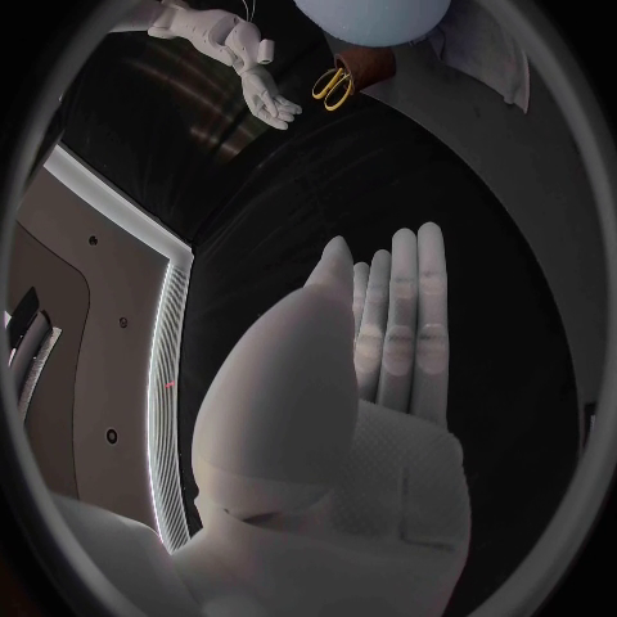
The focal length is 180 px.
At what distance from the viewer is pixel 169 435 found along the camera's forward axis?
0.813 meters

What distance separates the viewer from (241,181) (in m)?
1.146

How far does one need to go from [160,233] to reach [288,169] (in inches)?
45.52

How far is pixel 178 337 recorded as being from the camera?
3.573 ft

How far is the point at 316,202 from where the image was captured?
777 mm

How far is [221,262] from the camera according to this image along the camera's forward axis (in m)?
1.070

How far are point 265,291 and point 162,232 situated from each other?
1188 mm

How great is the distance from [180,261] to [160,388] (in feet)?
2.822

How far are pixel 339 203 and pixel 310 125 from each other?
2.376 ft

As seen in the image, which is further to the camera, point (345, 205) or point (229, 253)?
point (229, 253)

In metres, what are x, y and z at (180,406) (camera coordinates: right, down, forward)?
(-0.912, 0.549, 0.942)

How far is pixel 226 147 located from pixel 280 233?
0.738 metres

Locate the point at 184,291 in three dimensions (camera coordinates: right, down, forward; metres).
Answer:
(-1.055, -0.120, 1.224)

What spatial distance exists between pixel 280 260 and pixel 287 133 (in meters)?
0.826

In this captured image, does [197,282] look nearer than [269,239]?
No

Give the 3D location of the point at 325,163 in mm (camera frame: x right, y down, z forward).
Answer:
(82, -630, 814)

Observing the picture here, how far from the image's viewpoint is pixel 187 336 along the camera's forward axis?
1.089 meters

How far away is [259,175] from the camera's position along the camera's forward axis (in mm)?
1100

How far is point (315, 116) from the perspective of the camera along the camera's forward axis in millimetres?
919

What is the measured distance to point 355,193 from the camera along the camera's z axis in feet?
2.252
